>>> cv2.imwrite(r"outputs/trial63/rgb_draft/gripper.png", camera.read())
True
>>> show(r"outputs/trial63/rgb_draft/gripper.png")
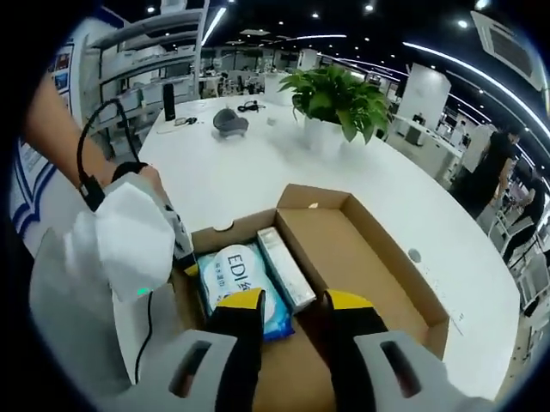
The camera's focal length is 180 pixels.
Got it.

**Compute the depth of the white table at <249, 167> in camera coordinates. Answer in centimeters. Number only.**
48

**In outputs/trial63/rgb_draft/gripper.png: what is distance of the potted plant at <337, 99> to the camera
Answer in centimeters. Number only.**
43

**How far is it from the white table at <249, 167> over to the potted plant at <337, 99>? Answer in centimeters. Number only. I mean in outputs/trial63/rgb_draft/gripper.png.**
32

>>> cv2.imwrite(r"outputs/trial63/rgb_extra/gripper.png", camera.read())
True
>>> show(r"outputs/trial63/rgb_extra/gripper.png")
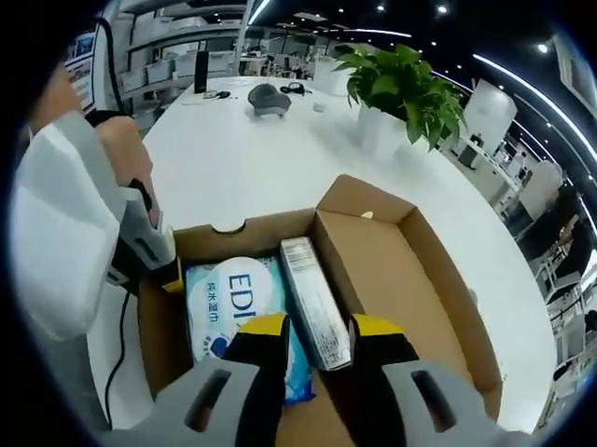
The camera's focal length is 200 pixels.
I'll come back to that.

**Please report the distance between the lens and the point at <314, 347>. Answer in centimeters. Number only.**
12

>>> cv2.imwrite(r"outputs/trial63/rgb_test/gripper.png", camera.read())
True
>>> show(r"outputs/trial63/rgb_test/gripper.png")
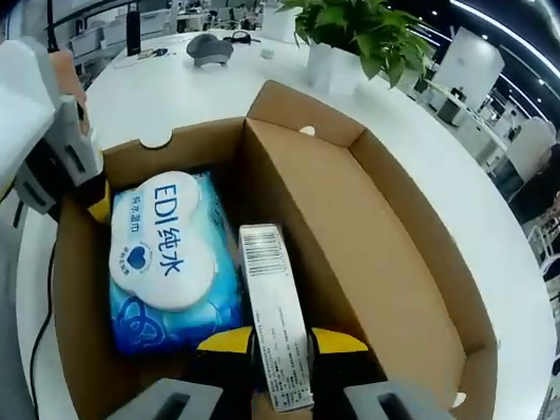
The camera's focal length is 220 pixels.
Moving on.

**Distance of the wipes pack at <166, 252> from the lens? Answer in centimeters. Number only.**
12

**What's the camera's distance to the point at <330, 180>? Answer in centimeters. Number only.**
17

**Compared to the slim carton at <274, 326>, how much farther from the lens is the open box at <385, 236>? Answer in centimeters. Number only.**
6

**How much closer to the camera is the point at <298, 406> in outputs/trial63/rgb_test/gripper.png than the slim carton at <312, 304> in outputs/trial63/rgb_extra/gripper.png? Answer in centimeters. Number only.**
6

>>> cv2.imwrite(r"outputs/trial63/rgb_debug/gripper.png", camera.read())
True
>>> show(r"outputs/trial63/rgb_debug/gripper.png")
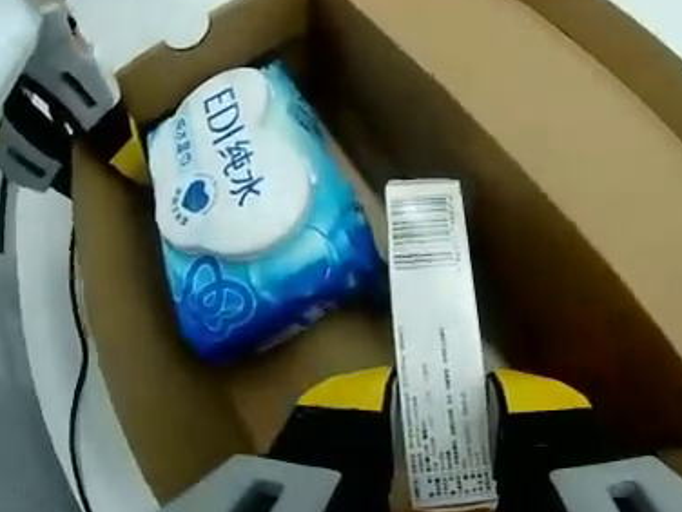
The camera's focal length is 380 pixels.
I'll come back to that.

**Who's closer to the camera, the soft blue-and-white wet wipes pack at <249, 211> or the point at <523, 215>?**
point at <523, 215>

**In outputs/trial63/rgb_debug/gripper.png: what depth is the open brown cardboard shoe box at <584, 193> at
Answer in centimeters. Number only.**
10

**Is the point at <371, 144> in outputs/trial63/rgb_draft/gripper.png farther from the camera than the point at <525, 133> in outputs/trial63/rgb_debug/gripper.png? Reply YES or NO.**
YES

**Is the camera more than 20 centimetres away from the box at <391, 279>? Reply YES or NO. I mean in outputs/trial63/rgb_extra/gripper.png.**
NO

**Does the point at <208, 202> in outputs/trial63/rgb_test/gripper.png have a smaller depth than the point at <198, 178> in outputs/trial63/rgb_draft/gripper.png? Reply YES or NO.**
YES

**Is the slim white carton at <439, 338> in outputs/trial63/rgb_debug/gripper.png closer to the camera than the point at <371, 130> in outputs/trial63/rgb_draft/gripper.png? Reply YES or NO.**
YES

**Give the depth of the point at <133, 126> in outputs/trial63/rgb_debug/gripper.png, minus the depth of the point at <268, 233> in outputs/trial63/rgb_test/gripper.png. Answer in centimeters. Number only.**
4

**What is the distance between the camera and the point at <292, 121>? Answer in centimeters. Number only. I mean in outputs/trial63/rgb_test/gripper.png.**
20

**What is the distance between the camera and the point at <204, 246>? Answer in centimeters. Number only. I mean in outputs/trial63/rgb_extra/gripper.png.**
14

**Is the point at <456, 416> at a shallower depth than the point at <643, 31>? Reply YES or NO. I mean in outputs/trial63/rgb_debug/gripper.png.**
YES

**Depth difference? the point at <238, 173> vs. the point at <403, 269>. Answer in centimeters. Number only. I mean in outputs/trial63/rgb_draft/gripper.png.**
22

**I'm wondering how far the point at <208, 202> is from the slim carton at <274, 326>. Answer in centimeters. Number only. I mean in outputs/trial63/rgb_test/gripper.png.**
10

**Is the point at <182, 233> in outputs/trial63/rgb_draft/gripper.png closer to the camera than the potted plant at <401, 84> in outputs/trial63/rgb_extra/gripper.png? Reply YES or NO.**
YES

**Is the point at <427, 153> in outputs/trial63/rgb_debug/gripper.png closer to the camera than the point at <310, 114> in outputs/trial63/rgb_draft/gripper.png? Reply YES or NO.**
YES

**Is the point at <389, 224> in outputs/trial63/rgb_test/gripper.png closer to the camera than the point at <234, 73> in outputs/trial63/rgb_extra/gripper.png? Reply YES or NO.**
YES

